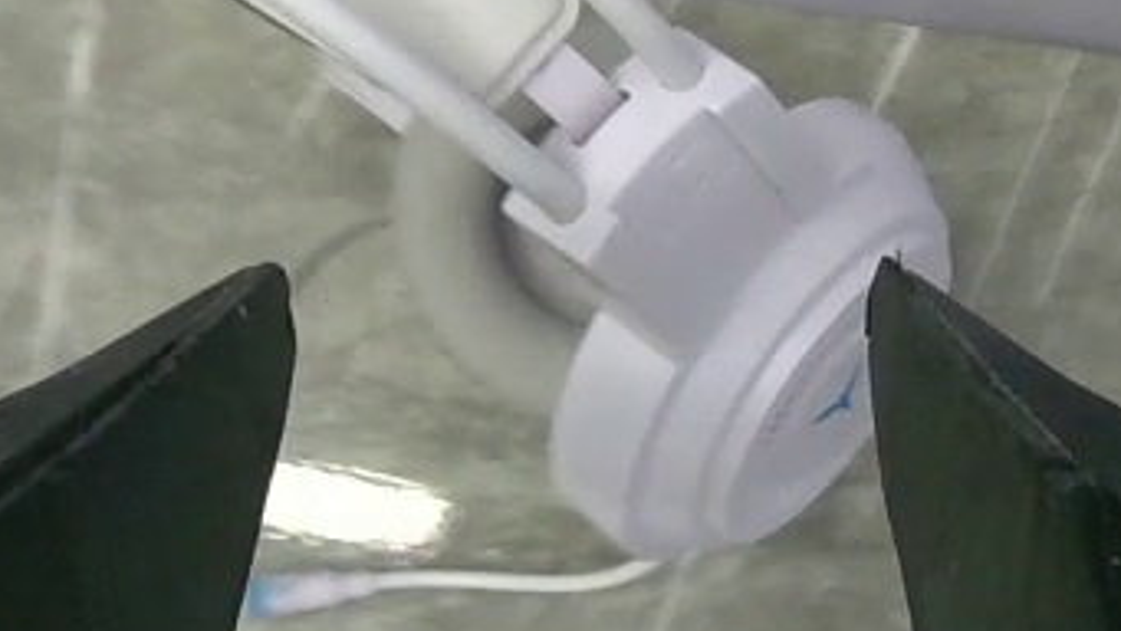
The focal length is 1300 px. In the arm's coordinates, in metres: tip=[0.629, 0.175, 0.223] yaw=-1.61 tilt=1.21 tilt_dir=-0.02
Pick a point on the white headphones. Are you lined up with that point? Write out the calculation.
White headphones: at (662, 290)
Where the gripper would land if it went straight down: (612, 390)
Gap right in the picture ~ 0.009 m
Gap up in the picture ~ 0.013 m
Picture right, in the arm's axes = (cos(yaw), sin(yaw)) = (cos(-1.61), sin(-1.61)) = (-0.039, -0.999)
Picture up, in the arm's axes = (-sin(yaw), cos(yaw)) = (0.999, -0.039)
Move = gap right * picture right + gap up * picture up = 0.009 * (-0.039, -0.999) + 0.013 * (0.999, -0.039) = (0.013, -0.009) m
New position = tip + move = (0.629, 0.175) + (0.013, -0.009) = (0.642, 0.166) m
Distance to move = sqrt(0.013**2 + (-0.009)**2) = 0.016 m
Lined up (within 0.02 m)? 0.016 < 0.02, so yes
